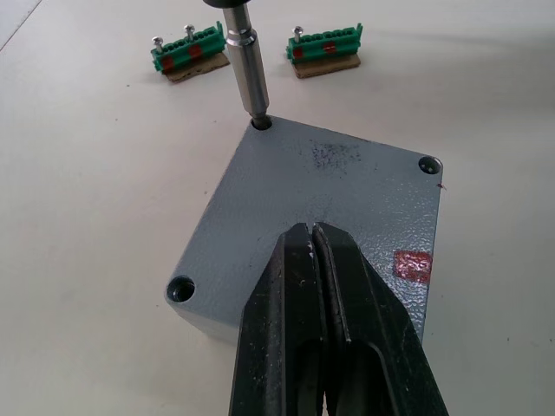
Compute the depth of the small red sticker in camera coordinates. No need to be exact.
approx. 4 in
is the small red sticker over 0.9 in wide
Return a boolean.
false
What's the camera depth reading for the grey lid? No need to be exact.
approx. 4 in
